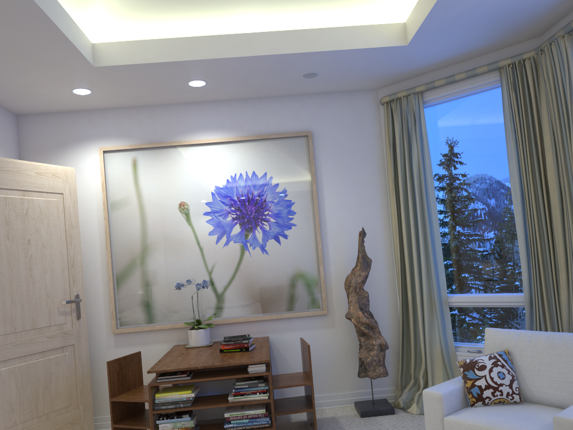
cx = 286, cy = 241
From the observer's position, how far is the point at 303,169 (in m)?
3.96

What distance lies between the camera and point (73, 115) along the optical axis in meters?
3.92

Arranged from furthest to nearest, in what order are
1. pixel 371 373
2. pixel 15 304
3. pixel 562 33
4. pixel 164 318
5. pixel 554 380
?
pixel 164 318 → pixel 371 373 → pixel 15 304 → pixel 562 33 → pixel 554 380

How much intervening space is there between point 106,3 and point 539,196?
299 centimetres

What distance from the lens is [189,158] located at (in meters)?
3.93

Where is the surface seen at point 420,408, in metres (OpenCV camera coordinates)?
(0.98, 1.22, 3.62)

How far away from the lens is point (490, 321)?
351cm

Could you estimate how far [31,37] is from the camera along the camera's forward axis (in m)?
2.66

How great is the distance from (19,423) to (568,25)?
13.5 ft

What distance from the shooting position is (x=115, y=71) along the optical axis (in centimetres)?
321

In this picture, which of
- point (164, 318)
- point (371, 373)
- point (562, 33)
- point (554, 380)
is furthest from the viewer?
point (164, 318)

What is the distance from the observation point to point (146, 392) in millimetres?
3427

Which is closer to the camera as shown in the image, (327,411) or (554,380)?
(554,380)

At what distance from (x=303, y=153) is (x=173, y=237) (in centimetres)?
123

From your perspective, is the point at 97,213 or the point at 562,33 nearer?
the point at 562,33

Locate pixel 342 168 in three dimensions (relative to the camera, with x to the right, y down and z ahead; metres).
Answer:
(0.45, -0.59, 3.99)

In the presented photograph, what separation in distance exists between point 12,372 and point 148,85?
2117 millimetres

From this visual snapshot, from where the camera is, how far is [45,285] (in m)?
3.44

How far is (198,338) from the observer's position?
12.1 feet

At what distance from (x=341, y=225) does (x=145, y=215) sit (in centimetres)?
155

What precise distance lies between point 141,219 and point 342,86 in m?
1.89

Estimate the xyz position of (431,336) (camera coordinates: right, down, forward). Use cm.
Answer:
(108, 71, 371)

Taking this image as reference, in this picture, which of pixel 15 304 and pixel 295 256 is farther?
pixel 295 256
